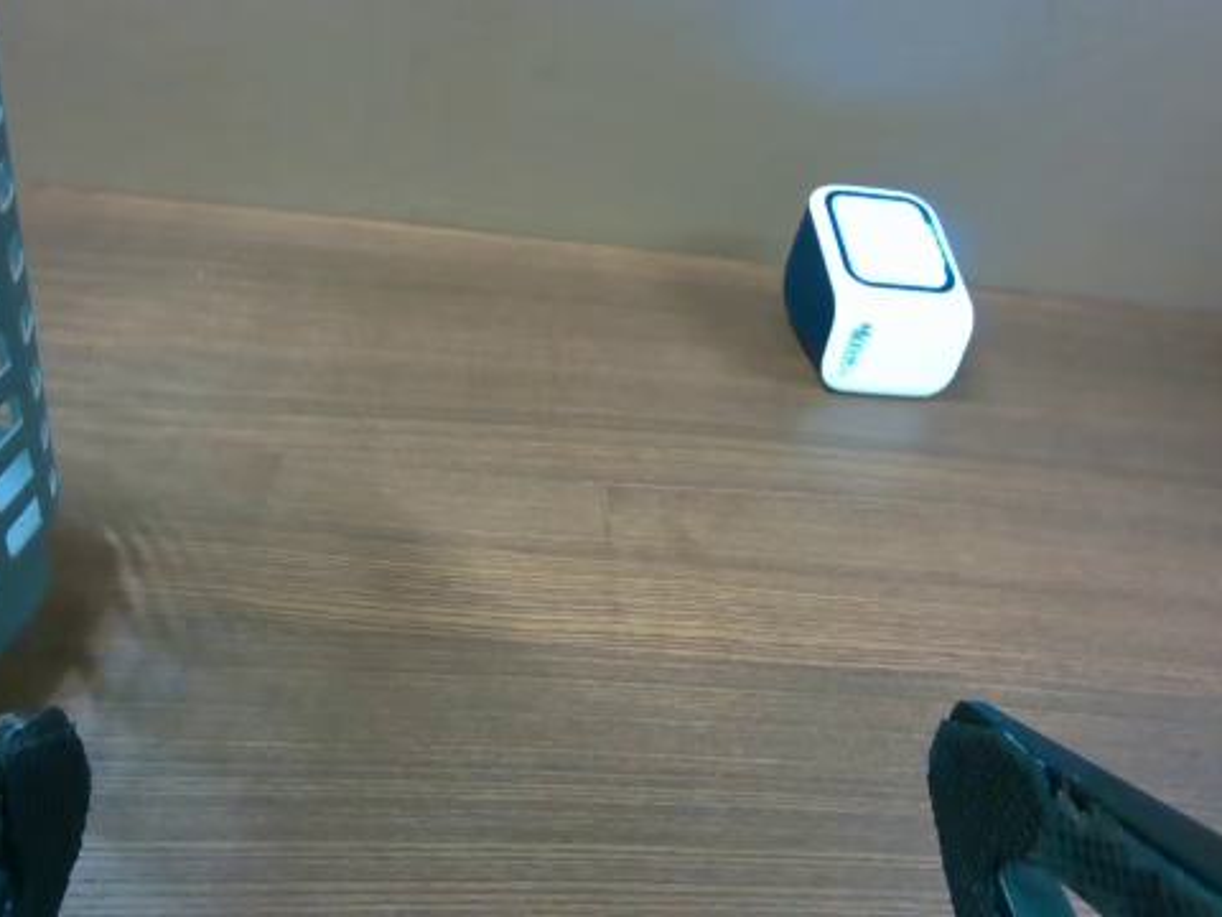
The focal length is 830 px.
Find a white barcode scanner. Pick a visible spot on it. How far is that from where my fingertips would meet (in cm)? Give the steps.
Where the fingertips would meet: pixel (506, 753), depth ≈ 9.5 cm
White barcode scanner: pixel (877, 301), depth ≈ 48.0 cm
Forward = object depth - fingertip depth = 48.0 - 9.5 = 38.5 cm
Right of the fingertips ≈ 21.2 cm
Down from the fingertips ≈ -12.6 cm
Distance = sqrt(forward^2 + right^2 + down^2) = sqrt(38.5^2 + 21.2^2 + (-12.6)^2) = 45.7 cm
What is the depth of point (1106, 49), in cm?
54.4
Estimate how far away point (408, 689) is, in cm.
31.4
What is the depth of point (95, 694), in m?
0.30
